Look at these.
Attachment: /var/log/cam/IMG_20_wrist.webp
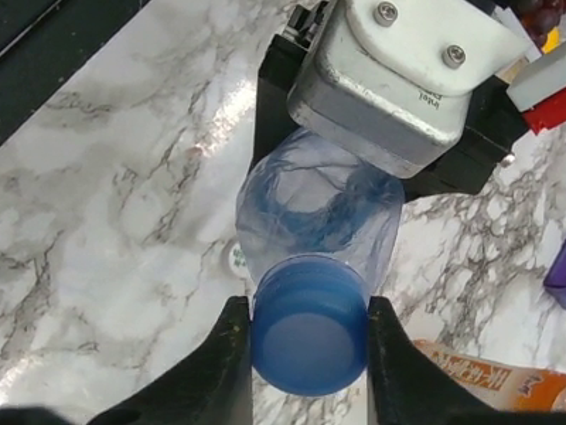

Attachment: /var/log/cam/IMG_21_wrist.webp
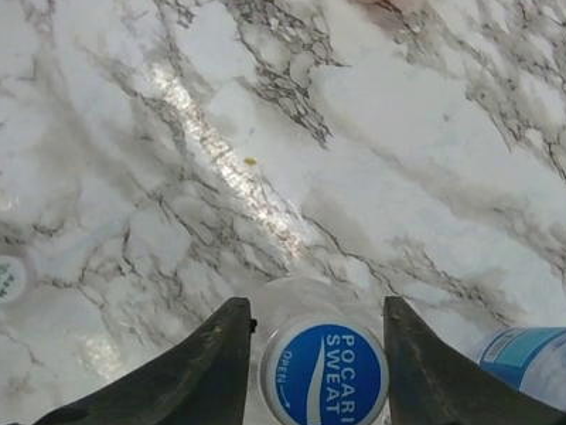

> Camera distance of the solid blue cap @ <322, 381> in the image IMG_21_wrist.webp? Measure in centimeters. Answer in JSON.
{"answer_cm": 12.6}
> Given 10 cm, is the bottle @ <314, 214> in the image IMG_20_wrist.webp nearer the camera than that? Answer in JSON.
{"answer": false}
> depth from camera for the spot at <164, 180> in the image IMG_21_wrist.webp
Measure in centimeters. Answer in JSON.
{"answer_cm": 35.9}
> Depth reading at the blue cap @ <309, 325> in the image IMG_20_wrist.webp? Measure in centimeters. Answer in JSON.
{"answer_cm": 13.5}
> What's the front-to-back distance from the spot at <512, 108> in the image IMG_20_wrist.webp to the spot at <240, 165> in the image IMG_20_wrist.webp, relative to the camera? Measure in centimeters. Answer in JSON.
{"answer_cm": 30.1}
